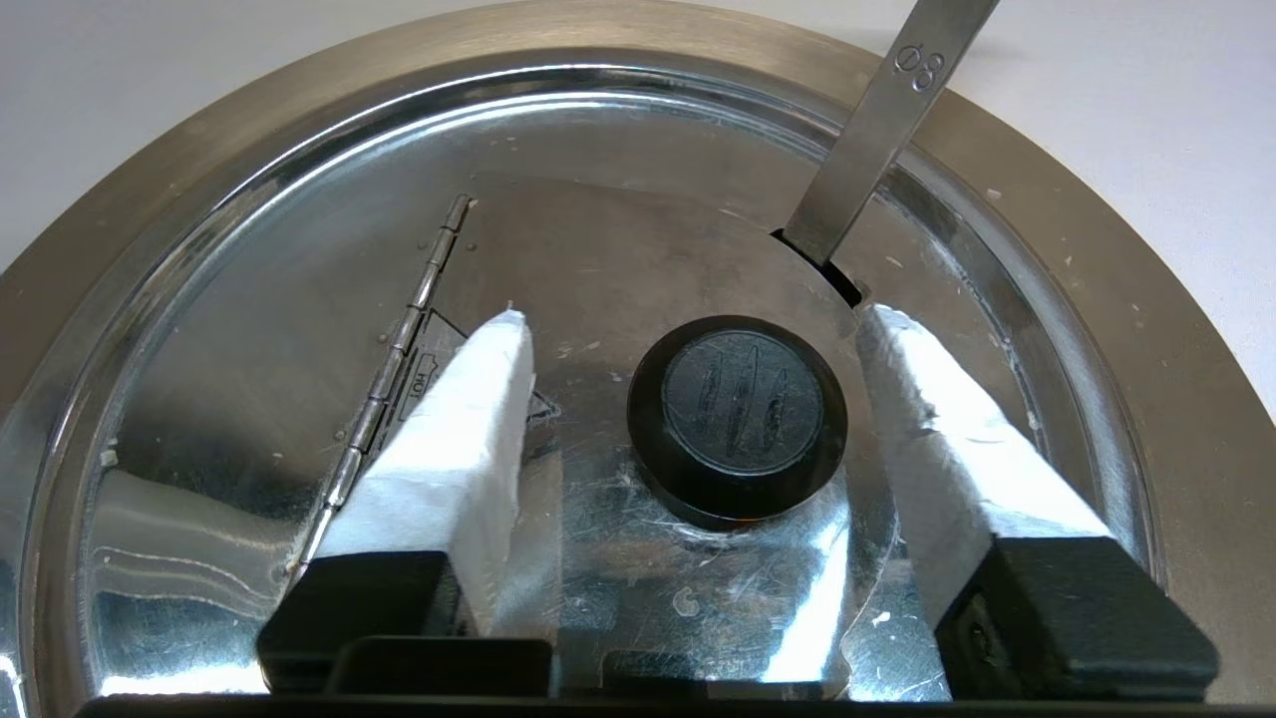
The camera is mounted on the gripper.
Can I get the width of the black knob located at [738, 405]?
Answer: It's about 1.7 inches across.
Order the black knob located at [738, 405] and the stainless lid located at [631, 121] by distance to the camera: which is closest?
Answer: Going with the black knob.
